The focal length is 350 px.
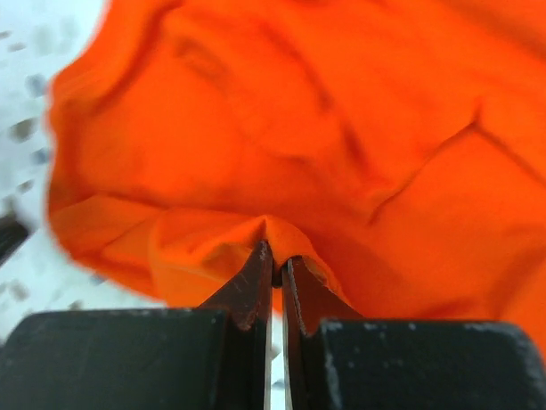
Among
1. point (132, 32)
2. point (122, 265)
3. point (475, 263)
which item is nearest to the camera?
point (475, 263)

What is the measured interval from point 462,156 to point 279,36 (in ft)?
0.362

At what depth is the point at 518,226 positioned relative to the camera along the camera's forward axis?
0.543ft

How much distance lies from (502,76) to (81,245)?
0.264 metres

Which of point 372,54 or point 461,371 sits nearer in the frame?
point 461,371

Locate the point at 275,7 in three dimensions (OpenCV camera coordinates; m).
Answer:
(0.001, -0.101, 0.179)

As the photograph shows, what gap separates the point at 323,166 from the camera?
7.20 inches

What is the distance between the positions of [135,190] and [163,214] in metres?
0.043

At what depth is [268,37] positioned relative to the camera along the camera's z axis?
0.597 ft

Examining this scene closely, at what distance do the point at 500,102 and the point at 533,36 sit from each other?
0.089 feet

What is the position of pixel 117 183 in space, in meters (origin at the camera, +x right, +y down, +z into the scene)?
(-0.106, -0.015, 0.239)

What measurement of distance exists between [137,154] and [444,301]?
8.07 inches

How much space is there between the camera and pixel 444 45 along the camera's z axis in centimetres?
15.8

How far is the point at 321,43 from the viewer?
17.2cm

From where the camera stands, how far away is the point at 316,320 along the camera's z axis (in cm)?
7.1

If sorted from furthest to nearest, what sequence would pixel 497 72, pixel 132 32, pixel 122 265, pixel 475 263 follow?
1. pixel 122 265
2. pixel 132 32
3. pixel 475 263
4. pixel 497 72

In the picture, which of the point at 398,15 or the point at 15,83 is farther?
the point at 15,83

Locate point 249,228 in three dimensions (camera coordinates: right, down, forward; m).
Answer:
(-0.010, 0.010, 0.145)

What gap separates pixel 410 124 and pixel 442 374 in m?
0.158

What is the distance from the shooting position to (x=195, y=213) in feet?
0.660

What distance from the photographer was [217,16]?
0.185 metres

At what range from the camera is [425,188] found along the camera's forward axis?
0.178 m

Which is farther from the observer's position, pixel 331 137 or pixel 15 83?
pixel 15 83
